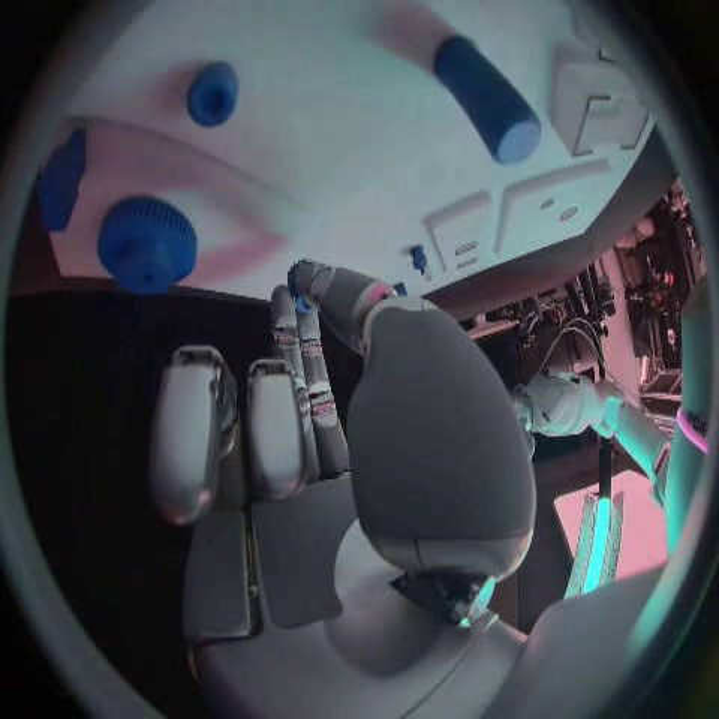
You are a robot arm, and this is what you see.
In the comparison between the spot at pixel (418, 264) and the spot at pixel (367, 155), the closer to the camera is the spot at pixel (367, 155).
Measured from the camera, the spot at pixel (301, 246) is 5 in away.
From the camera's viewpoint, the closer of the spot at pixel (348, 192) and the spot at pixel (348, 232) is the spot at pixel (348, 192).
The direct distance between the spot at pixel (348, 192) and the spot at pixel (367, 155) works out to 1 in.
The camera's distance to the spot at pixel (354, 205) comes out to 4 in.
The estimated depth of the spot at pixel (376, 213) from the camera is 5 in.
